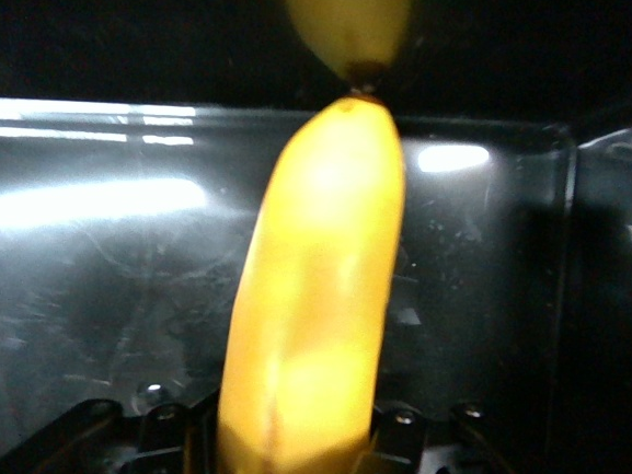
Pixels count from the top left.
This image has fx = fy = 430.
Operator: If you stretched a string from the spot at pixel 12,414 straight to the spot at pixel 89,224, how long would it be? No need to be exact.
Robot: 8 cm.
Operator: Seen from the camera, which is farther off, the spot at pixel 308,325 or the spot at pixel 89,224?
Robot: The spot at pixel 89,224.
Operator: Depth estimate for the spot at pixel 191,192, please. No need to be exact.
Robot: 16 cm.
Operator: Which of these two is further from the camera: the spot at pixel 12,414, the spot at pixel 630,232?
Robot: The spot at pixel 12,414.
